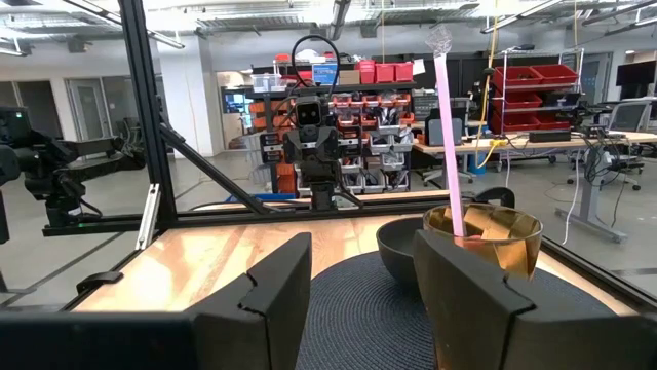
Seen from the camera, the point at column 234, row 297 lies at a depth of 0.06 m.
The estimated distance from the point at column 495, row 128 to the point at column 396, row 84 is 2.95 m.
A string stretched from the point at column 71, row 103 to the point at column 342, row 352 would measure 6.34 m.
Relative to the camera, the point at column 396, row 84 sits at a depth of 2.23 m.
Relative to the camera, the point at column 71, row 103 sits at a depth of 5.06 m.
